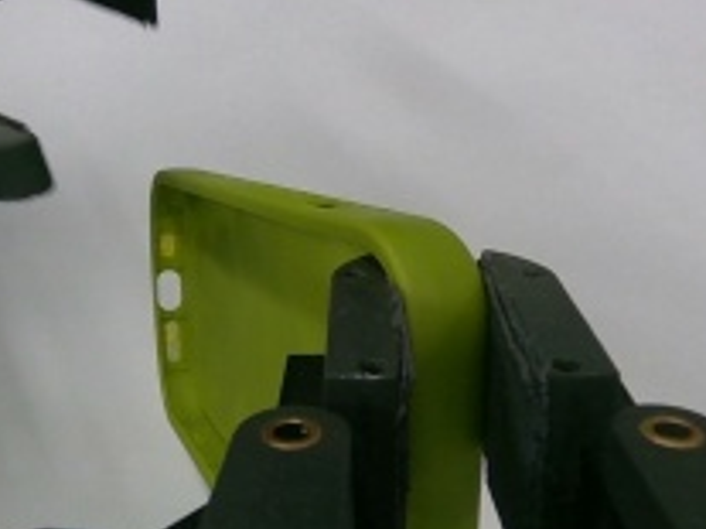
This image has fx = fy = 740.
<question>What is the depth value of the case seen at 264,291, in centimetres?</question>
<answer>In this image, the depth of the case seen at 264,291 is roughly 17.0 centimetres.</answer>
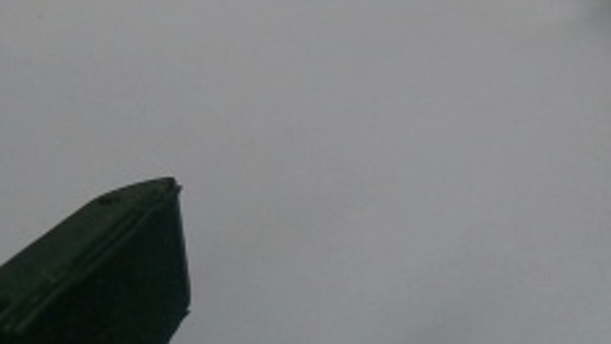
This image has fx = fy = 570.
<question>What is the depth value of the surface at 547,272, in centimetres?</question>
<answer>In this image, the depth of the surface at 547,272 is roughly 19.3 centimetres.</answer>
